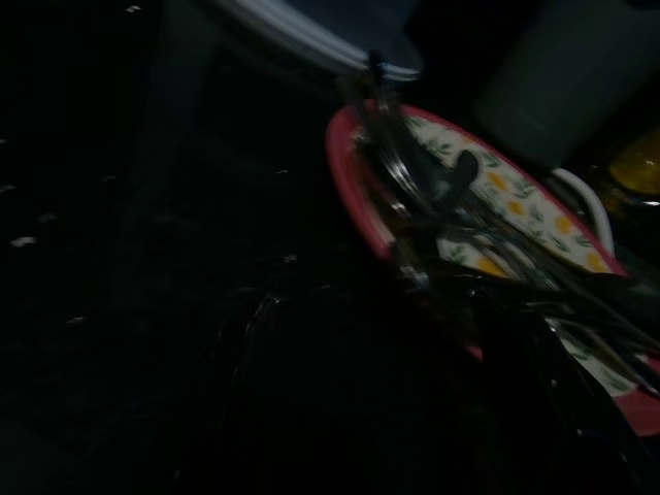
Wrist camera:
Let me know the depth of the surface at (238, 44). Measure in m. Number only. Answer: 0.277
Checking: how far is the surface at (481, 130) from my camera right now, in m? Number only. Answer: 0.422
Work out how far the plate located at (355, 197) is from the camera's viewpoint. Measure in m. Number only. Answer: 0.174
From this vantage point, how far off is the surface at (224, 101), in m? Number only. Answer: 0.217
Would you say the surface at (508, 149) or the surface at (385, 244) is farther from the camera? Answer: surface at (508, 149)
